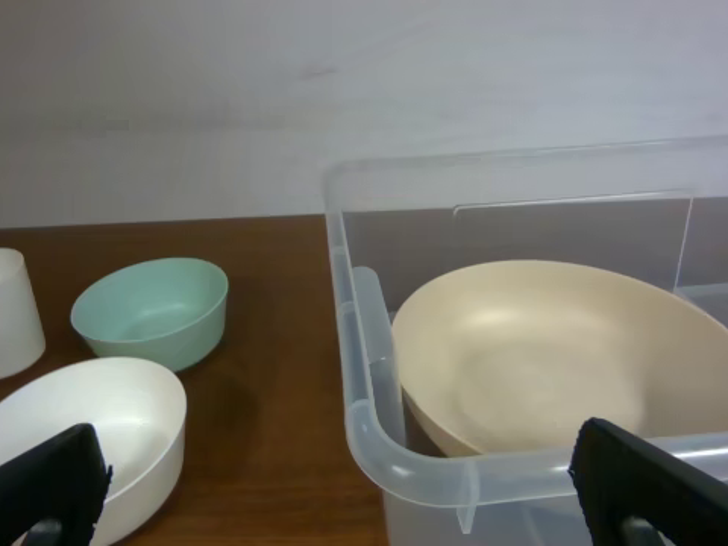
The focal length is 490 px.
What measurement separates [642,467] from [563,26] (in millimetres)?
571

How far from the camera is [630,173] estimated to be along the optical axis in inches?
14.87

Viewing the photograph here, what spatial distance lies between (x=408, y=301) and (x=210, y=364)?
0.167 m

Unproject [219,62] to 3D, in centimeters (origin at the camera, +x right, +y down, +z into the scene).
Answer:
(-16.3, -23.5, 54.4)

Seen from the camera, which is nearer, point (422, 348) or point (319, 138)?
point (422, 348)

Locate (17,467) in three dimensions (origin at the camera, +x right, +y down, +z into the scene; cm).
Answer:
(-5.2, 2.9, 7.1)

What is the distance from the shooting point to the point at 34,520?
0.237 feet

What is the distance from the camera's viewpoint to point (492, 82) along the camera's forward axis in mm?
561

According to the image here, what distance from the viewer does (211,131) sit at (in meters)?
0.579

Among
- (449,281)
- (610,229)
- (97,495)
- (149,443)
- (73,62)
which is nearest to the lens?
(97,495)

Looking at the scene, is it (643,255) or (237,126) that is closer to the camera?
(643,255)

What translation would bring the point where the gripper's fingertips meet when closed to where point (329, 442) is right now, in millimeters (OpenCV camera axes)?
(-17, 73, 214)

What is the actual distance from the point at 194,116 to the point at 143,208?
14.3cm

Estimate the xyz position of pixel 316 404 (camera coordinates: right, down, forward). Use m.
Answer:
(-0.033, 0.090, 0.339)

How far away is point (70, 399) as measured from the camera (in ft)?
0.986

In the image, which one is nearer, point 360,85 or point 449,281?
point 449,281

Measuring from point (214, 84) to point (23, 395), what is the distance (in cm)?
39.6

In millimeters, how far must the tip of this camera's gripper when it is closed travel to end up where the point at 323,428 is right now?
235

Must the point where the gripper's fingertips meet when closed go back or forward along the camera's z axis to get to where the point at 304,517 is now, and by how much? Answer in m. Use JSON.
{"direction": "forward", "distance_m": 0.169}

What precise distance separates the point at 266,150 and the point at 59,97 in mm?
245

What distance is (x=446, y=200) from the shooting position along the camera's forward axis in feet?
1.229

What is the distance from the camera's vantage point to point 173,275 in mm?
427

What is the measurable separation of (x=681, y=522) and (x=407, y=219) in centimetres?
32.0

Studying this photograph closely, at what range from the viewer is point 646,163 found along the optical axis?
0.375m

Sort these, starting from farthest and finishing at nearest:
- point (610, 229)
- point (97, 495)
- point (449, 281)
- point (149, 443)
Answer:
1. point (610, 229)
2. point (449, 281)
3. point (149, 443)
4. point (97, 495)

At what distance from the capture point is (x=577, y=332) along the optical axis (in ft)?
1.164

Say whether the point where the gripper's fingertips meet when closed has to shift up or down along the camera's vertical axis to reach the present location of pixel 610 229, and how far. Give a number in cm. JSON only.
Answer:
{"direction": "up", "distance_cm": 6.9}
